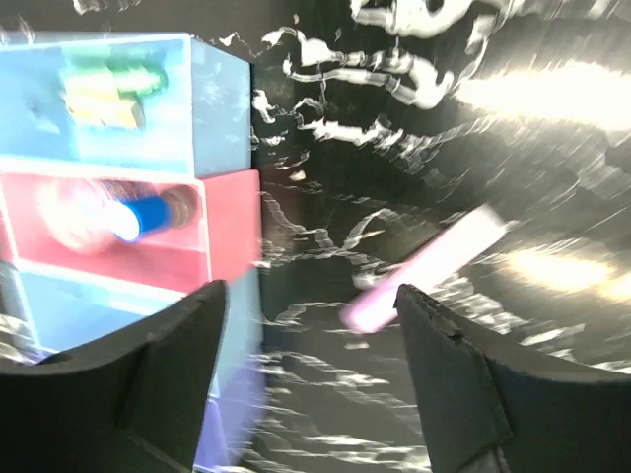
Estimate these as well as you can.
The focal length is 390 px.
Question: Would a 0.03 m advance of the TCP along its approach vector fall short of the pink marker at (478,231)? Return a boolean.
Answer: true

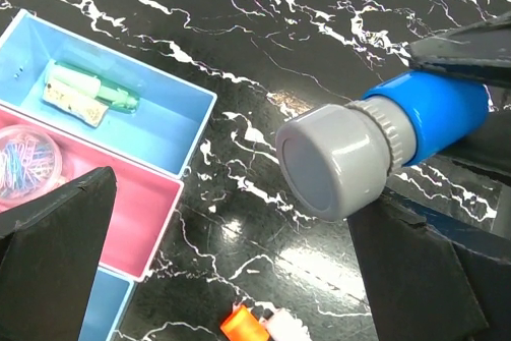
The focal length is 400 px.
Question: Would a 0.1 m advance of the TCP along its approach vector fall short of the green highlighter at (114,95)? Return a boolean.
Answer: true

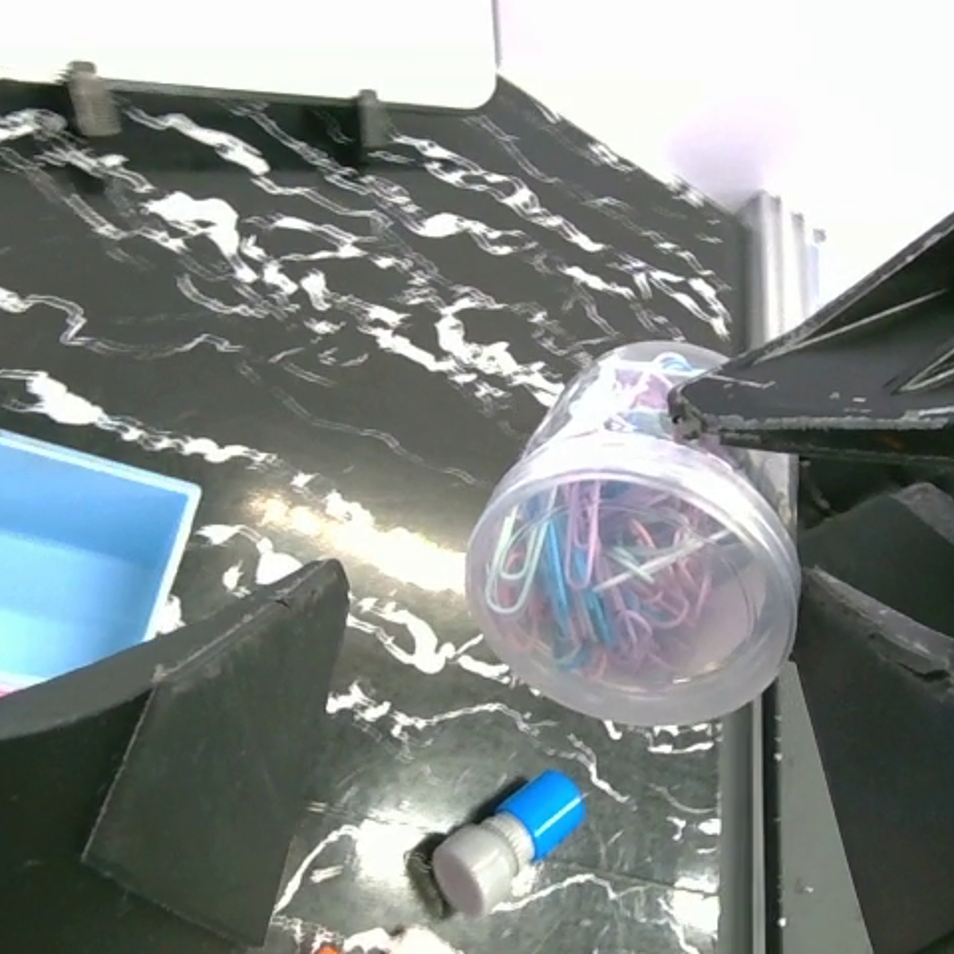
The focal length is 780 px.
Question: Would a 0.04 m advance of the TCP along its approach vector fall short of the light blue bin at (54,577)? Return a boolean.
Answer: true

